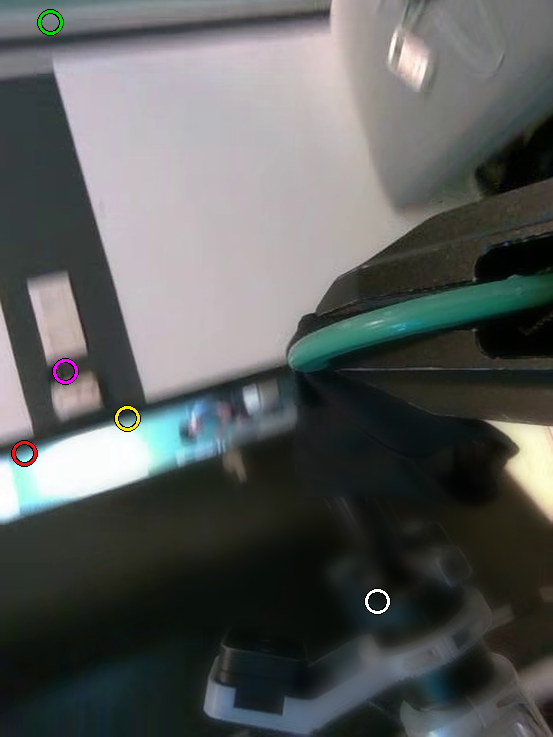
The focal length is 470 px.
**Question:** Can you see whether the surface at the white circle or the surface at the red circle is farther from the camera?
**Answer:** the surface at the red circle

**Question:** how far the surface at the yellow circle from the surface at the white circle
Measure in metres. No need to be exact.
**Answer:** 0.74 m

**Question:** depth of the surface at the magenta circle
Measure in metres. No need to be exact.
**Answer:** 0.85 m

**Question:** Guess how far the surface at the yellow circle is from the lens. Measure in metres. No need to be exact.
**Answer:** 0.88 m

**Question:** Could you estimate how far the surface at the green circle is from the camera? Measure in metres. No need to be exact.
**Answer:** 0.88 m

